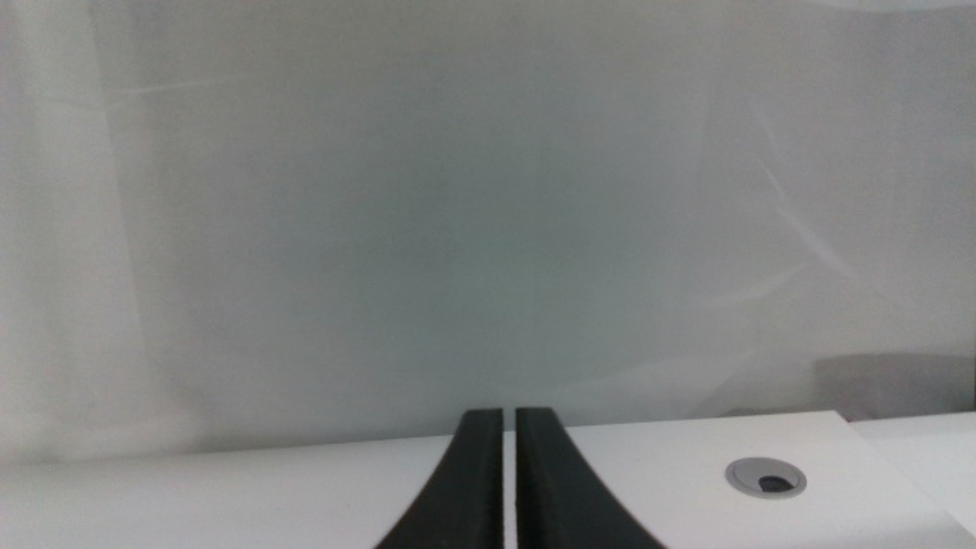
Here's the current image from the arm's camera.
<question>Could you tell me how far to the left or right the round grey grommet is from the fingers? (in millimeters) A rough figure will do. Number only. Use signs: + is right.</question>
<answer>196</answer>
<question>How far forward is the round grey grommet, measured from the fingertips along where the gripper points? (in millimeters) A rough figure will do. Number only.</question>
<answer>327</answer>
